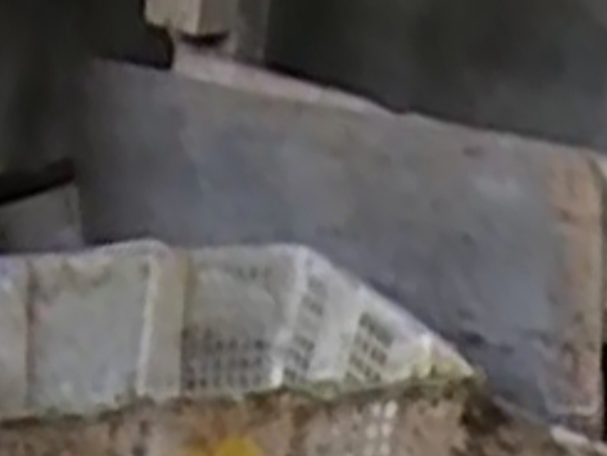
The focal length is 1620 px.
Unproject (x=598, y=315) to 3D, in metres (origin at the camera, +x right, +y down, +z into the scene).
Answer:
(0.292, 0.090, 1.694)

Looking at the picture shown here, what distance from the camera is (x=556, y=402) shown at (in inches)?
69.19

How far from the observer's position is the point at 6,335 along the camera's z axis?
151.1 centimetres

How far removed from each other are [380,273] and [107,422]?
74.3 cm

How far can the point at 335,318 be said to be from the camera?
1.59 metres

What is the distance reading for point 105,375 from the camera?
156.4 centimetres

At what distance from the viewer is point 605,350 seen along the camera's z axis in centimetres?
169.2

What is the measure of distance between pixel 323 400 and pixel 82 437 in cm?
20.7

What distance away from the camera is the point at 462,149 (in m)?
1.84

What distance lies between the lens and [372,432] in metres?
1.36

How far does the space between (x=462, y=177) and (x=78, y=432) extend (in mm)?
758

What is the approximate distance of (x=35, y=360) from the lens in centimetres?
152.3

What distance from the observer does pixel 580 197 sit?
167.4 centimetres

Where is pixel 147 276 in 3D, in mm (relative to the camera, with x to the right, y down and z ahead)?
(-149, 46, 1553)

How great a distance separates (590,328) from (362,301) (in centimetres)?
27.5

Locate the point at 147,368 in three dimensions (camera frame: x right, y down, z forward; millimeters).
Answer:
(-152, 137, 1579)
